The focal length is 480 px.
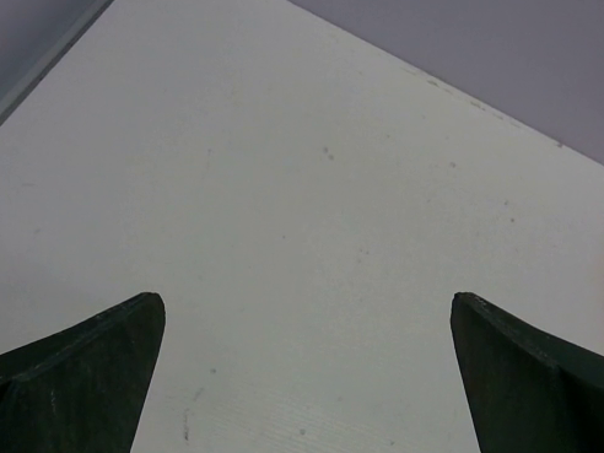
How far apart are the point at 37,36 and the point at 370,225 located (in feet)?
1.352

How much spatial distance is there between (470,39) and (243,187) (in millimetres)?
404

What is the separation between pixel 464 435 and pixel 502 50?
0.518m

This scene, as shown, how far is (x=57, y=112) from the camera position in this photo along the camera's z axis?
0.484 m

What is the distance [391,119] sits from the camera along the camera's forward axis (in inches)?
25.20

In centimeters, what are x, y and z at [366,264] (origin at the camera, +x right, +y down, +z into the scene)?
(6.9, 4.1, 50.9)

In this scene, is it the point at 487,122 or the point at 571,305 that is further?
the point at 487,122

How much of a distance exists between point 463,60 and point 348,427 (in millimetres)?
542

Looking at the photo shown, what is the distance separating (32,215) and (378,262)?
1.090ft

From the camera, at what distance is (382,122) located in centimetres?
63.3

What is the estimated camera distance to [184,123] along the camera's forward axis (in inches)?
20.73

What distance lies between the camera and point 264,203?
1.665ft

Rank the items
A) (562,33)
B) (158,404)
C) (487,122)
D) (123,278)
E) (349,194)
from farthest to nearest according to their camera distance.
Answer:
(487,122)
(562,33)
(349,194)
(123,278)
(158,404)

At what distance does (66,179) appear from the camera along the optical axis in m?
0.451

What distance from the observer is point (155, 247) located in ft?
1.457

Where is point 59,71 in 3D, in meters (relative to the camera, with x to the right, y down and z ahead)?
(-0.249, -0.158, 0.509)

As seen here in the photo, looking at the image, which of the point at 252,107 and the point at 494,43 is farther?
the point at 494,43

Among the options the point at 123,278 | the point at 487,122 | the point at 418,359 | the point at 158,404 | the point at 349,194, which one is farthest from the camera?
the point at 487,122

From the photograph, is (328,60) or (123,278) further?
(328,60)

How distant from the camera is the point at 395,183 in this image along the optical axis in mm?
584

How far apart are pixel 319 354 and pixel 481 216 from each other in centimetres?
29.9

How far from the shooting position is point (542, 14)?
619 mm

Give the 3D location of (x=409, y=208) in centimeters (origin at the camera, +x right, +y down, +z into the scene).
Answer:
(12.8, -2.2, 57.0)
